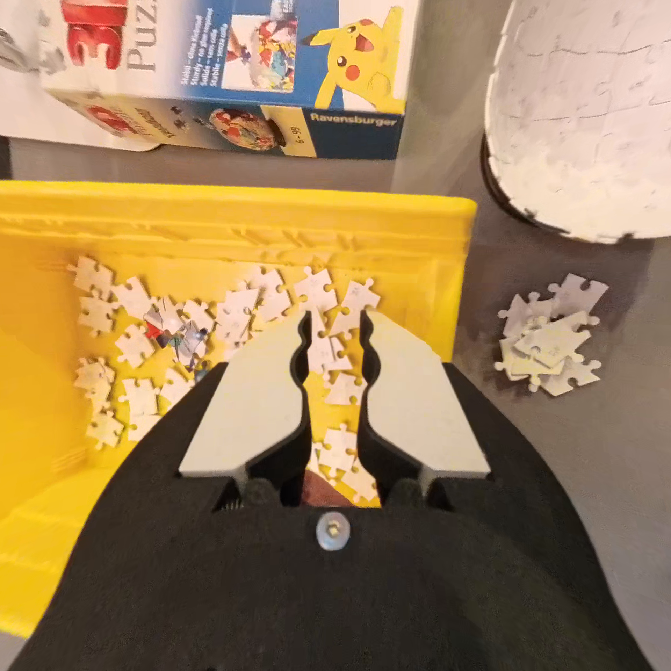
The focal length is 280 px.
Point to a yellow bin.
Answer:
[236, 218]

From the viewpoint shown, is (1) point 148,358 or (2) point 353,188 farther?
(1) point 148,358

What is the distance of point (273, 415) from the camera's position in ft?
0.246

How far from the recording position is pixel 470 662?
0.036 metres

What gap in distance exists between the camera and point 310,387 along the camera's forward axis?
0.204m

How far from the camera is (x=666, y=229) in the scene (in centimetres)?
12.2

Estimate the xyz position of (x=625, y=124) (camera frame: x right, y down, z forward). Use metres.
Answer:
(0.153, -0.111, 0.149)

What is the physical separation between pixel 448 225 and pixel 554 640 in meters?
0.098

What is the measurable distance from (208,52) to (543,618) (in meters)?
0.222

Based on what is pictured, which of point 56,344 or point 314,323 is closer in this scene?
point 314,323

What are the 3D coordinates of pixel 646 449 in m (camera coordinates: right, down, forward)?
(0.201, 0.074, 0.182)

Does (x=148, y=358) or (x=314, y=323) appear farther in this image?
(x=148, y=358)

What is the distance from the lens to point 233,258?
0.633 ft

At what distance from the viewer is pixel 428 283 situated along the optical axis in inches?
5.56

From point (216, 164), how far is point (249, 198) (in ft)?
0.446

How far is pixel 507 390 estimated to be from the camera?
0.620 feet

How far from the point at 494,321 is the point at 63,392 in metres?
0.324

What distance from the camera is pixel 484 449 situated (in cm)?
6.7
